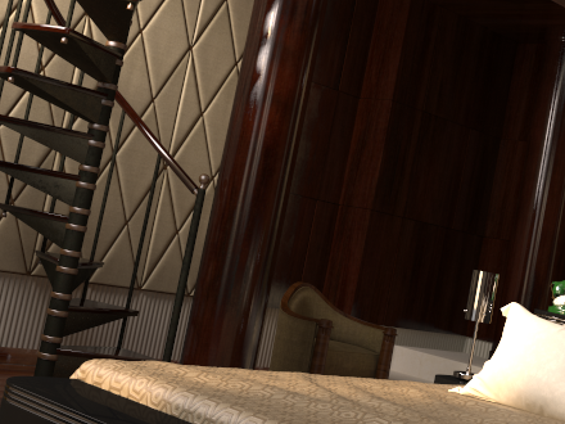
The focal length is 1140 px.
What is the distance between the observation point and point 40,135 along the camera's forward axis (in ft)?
14.6

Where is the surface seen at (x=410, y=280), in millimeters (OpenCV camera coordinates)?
(724, 387, 6456)

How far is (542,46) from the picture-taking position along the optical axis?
22.3ft

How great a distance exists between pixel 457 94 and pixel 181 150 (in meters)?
1.86

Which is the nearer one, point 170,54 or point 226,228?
point 226,228

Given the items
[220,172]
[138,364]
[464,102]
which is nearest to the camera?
[138,364]

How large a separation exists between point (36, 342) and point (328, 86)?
82.2 inches

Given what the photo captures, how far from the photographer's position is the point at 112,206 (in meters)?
5.31

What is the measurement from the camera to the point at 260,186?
4.67 m

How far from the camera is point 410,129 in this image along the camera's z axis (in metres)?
6.31

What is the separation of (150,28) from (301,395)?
303cm

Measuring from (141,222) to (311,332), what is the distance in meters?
0.97

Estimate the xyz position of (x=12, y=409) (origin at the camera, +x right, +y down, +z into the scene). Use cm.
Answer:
(-56, 41, 247)

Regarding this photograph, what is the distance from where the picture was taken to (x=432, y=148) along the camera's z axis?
646 centimetres

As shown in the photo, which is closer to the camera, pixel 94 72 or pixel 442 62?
pixel 94 72

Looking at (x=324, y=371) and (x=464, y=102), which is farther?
(x=464, y=102)

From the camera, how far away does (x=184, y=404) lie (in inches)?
97.1

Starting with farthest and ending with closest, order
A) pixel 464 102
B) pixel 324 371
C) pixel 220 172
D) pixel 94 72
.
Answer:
pixel 464 102, pixel 324 371, pixel 220 172, pixel 94 72

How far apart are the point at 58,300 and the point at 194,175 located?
1304 mm

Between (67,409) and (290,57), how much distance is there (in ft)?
8.55

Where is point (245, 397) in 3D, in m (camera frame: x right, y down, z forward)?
(-0.08, 0.41, 2.57)

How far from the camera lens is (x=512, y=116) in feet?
22.5

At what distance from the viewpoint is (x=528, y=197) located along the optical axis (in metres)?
6.25
